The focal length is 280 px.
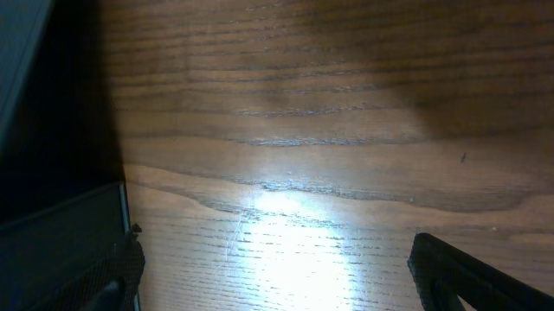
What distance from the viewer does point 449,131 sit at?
0.442ft

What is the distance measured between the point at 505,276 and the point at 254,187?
0.123 metres

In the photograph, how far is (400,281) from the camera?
0.515ft

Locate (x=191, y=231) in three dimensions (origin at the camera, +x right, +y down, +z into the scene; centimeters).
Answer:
(-5.5, 5.2, 18.8)

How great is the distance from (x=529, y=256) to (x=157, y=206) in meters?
0.212

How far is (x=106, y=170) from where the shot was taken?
0.195 meters

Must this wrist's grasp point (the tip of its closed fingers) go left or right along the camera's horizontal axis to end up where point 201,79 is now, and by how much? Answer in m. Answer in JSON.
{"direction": "left", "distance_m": 0.042}

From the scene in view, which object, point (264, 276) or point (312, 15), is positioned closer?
point (312, 15)

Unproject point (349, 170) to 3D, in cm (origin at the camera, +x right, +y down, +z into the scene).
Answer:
(4.0, 0.9, 15.1)

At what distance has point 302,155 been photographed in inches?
6.16

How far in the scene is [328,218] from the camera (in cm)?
16.0

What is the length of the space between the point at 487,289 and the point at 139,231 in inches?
7.88

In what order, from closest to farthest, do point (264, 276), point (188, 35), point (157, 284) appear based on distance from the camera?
point (188, 35) → point (264, 276) → point (157, 284)

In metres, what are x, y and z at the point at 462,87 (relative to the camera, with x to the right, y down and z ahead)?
(0.088, -0.031, 0.130)

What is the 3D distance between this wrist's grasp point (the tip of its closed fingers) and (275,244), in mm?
81

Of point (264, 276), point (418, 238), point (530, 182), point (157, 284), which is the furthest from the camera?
point (157, 284)

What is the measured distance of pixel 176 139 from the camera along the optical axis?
0.575ft

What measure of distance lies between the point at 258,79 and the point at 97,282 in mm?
116

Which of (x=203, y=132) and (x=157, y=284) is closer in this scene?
(x=203, y=132)

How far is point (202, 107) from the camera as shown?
0.545 ft

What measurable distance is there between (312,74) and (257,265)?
12.2cm

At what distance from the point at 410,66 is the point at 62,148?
9.14 inches

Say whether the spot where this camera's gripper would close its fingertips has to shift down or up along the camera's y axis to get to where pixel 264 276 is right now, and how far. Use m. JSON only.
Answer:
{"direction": "down", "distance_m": 0.044}

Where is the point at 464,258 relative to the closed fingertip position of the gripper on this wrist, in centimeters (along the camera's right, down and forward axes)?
(5.0, -0.7, -2.1)

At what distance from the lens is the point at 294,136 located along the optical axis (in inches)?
6.11

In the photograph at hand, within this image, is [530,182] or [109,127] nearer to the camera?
[530,182]

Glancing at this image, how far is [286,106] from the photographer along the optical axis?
0.502ft
